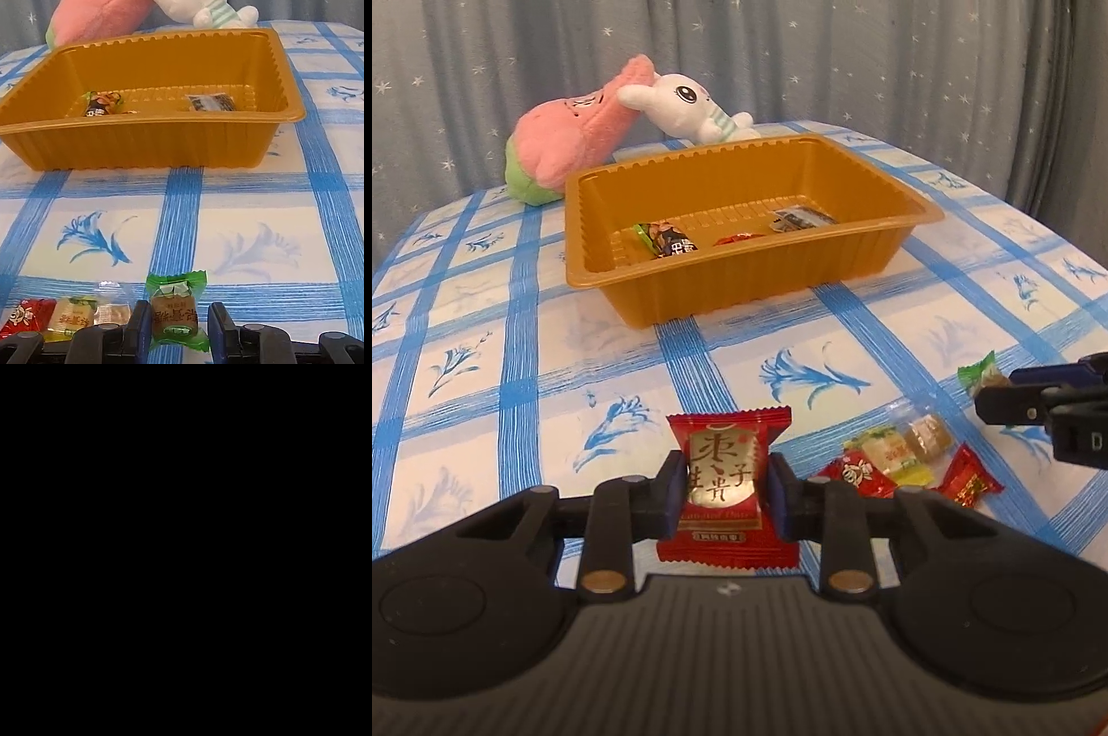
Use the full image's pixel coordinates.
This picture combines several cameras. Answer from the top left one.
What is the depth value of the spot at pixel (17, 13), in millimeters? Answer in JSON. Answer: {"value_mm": 757}
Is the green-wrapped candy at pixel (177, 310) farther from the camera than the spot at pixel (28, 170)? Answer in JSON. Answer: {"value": false}
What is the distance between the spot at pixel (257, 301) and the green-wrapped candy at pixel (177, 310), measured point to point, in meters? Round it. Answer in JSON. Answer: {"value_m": 0.08}
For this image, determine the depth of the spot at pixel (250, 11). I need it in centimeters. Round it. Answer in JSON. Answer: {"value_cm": 53}
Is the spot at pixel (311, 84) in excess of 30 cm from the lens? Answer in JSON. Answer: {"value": true}
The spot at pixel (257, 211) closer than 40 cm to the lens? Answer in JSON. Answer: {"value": true}
